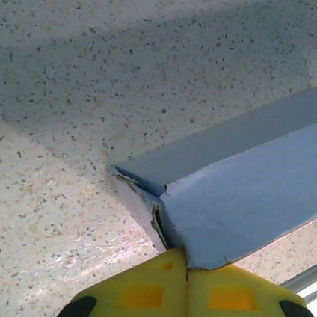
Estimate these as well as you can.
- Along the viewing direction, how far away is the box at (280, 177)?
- 97 mm
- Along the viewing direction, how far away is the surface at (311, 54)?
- 257 mm
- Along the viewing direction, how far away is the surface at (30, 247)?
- 206 mm
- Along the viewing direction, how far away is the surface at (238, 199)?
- 92 mm
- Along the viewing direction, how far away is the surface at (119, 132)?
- 216 mm
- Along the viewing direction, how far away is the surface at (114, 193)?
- 218 mm
